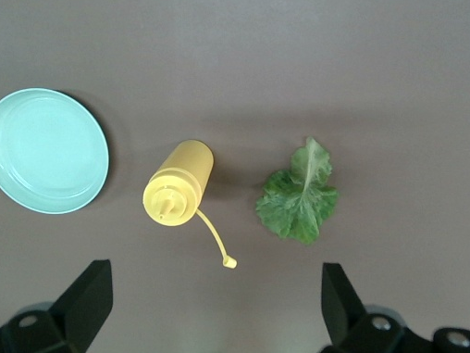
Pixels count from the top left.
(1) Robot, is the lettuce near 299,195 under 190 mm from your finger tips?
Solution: No.
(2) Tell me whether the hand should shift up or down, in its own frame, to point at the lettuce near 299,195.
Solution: Down.
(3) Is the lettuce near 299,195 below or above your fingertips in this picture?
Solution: Above.
